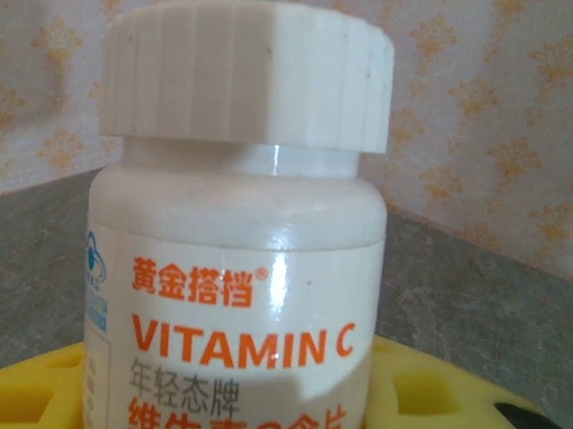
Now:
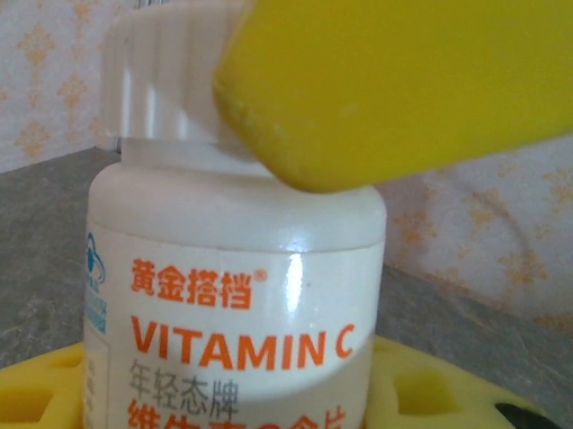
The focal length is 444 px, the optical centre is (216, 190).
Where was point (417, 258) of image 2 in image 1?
[561, 258]
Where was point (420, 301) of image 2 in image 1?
[567, 305]
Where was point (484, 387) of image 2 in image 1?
on the gripper
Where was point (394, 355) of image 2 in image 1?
on the gripper
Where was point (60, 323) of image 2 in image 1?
hidden
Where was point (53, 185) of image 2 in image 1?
hidden
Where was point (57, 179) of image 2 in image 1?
hidden
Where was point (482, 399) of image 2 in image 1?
on the gripper
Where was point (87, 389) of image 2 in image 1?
on the gripper
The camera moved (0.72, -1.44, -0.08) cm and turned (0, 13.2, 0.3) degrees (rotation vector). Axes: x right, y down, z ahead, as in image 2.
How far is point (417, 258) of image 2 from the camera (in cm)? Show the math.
Match in image 1: (561, 258)
Lens distortion: small
Without the rotation = (561, 258) rotated by (0, -13.2, -0.3) degrees = (420, 248)
Parallax in y = 248 - 258 = -10 px
Pixels from centre = 248 - 190 = 58 px
Depth = (focal length * move down - pixels from centre * move ahead) / parallax = (444 * (-1.44) - 58 * (-0.08)) / (-10) = (-639.36 - (-4.64)) / (-10) = -634.72 / (-10) = 63.5 cm
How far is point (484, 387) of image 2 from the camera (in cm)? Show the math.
Match in image 1: it moves with the camera, so can't triangulate
Estimated depth ~ 6.3 cm
